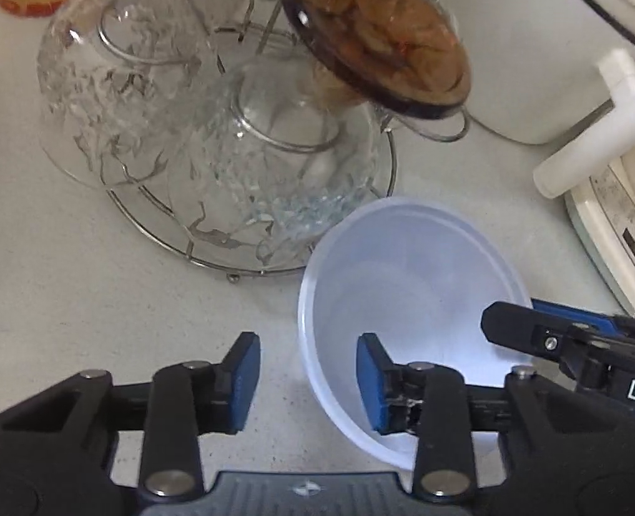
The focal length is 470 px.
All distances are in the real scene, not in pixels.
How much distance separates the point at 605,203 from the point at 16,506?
0.357 m

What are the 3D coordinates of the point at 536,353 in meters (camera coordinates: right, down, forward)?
(0.091, 0.040, 0.176)

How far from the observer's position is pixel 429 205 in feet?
0.692

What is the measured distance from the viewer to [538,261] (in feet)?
0.960

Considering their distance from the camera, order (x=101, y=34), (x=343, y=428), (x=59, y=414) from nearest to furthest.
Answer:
1. (x=59, y=414)
2. (x=101, y=34)
3. (x=343, y=428)

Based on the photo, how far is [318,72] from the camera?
0.121 m

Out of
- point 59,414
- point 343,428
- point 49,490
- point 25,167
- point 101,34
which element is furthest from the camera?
point 25,167

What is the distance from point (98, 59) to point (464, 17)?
234 millimetres

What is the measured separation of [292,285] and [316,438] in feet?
0.243

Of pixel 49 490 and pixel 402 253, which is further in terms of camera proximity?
pixel 402 253

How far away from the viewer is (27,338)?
0.566 ft

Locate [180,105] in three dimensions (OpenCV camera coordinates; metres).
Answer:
(-0.044, -0.048, 0.139)

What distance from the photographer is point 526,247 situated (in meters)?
0.293

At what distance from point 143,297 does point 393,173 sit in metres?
0.154

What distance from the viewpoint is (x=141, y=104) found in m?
0.138

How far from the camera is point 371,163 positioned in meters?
0.166

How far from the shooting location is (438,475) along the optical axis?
63 millimetres

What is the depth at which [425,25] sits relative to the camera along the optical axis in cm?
12.0

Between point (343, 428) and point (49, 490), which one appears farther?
point (343, 428)

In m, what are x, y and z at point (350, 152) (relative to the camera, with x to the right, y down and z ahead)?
(0.011, -0.035, 0.154)

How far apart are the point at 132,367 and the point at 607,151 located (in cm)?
28.2

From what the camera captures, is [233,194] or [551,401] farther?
[233,194]

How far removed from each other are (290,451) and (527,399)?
0.137 metres
